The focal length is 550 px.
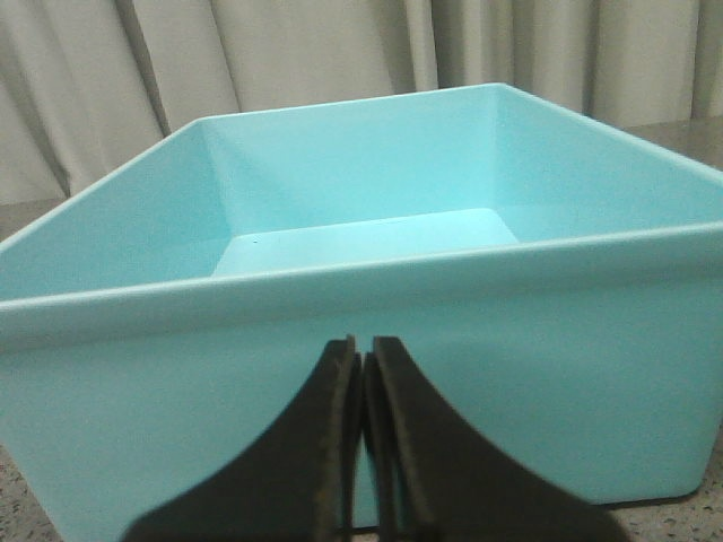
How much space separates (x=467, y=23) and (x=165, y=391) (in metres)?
0.585

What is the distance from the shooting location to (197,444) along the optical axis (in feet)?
0.532

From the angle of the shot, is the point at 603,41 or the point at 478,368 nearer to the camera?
the point at 478,368

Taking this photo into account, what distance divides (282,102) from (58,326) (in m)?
0.526

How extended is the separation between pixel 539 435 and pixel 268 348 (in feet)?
0.278

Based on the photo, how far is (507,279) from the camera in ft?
0.467

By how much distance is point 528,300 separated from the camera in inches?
5.73

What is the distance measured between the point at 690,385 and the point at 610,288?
44 millimetres

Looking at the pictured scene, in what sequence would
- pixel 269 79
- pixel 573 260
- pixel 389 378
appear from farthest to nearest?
pixel 269 79 → pixel 573 260 → pixel 389 378

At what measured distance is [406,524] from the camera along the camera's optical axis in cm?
6.9

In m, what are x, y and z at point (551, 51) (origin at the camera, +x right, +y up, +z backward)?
(0.220, 0.226, -0.647)

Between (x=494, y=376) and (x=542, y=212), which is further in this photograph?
(x=542, y=212)

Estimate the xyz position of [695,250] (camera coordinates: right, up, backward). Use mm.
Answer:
(83, -1, -140)

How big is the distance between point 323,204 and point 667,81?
0.482 metres

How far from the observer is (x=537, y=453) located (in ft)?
0.554

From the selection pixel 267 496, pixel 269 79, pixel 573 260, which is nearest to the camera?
pixel 267 496

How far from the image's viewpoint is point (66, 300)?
139mm

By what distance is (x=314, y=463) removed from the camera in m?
0.071

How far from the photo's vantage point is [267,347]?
0.487ft

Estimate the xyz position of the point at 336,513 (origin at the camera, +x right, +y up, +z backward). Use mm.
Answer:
(-3, -30, -62)

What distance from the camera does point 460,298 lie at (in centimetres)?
14.4

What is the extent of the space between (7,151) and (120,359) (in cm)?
60.1

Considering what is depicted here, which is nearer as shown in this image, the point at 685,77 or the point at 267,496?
the point at 267,496
